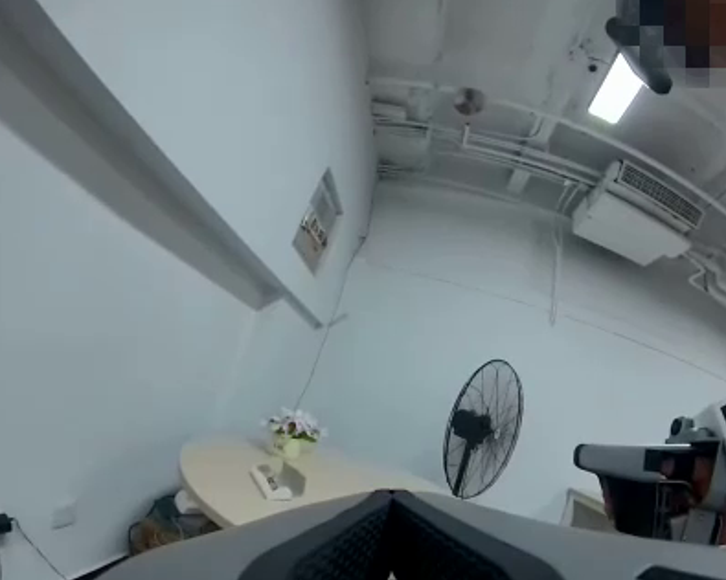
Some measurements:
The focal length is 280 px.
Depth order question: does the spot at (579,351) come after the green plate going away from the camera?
no green plate in this image
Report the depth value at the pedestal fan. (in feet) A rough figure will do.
4 feet
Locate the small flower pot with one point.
(291,432)
